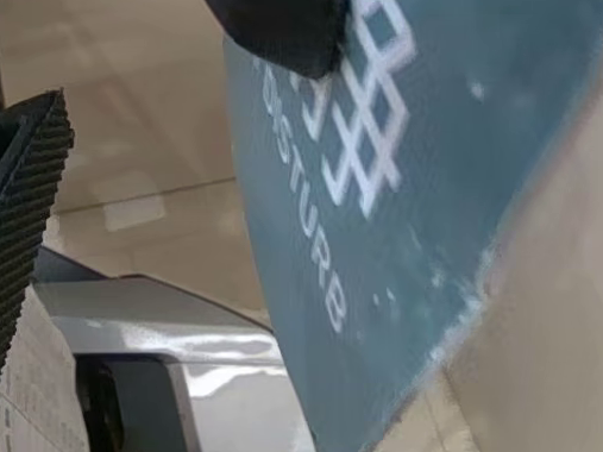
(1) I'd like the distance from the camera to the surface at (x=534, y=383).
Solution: 65.6 centimeters.
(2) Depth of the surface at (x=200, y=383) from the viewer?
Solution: 63.3 centimeters.
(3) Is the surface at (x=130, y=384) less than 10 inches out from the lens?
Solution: Nope.
